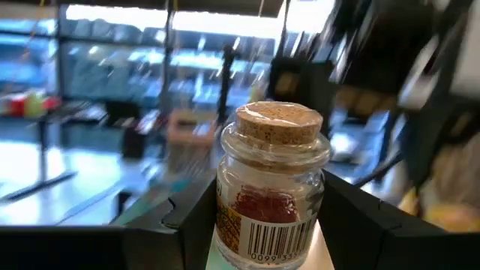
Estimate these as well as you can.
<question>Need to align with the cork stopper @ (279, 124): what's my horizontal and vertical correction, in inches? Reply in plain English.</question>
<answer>0.1 in right and 1.3 in up in the gripper's own frame.</answer>
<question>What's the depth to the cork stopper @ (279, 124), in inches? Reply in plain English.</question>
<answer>Its depth is about 3.0 in.</answer>
